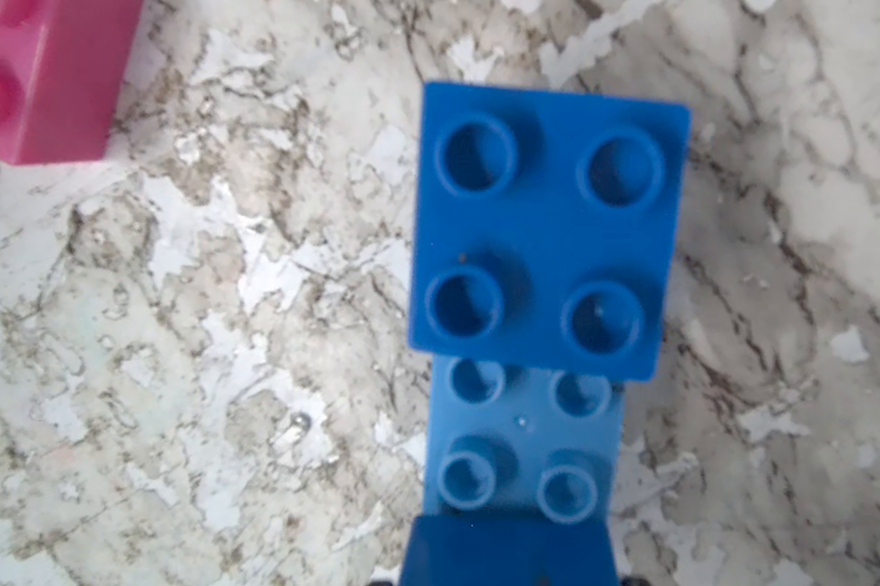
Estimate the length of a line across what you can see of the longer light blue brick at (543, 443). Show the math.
Physical size ≈ 2.7 cm
Endpoints: (428, 434), (619, 449)
Size in the image = sqrt((619 - 428)^2 + (449 - 434)^2) = 192 px
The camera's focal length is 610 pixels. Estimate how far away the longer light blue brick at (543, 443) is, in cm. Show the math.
Distance = focal length * physical size / size in the image = 610 * 2.7 / 192 = 8.6 cm
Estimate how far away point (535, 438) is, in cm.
8.6
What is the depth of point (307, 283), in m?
0.12
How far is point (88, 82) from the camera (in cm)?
10.6
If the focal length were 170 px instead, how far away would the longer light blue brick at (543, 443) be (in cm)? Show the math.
Distance = focal length * physical size / size in the image = 170 * 2.7 / 192 = 2.4 cm
